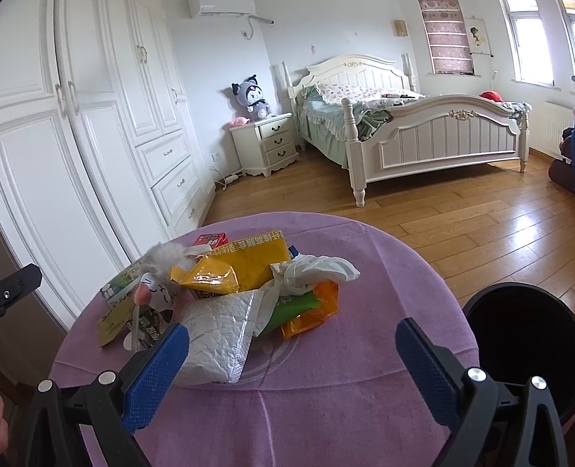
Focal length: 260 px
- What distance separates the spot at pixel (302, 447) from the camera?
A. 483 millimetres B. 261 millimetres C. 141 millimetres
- C
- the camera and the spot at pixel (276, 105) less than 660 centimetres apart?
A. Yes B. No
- A
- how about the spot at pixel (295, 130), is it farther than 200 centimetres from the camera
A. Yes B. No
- A
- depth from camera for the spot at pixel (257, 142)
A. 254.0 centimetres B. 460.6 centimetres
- A
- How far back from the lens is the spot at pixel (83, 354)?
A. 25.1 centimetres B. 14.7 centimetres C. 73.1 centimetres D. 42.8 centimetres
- A
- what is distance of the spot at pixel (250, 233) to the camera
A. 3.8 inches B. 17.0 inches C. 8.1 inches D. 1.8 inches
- B
